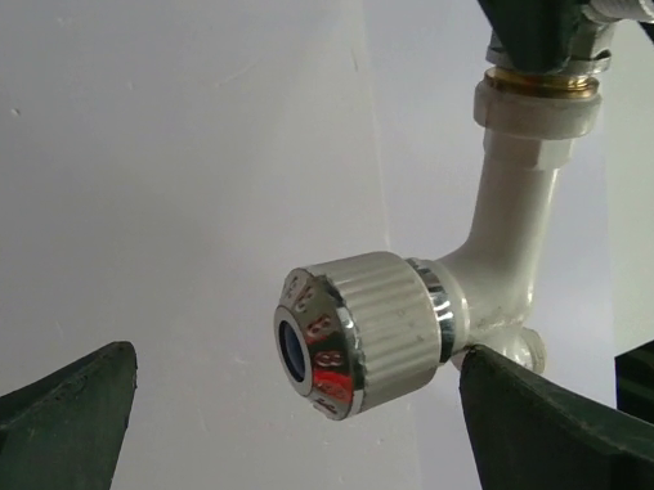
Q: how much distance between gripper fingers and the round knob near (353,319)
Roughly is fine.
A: 1in.
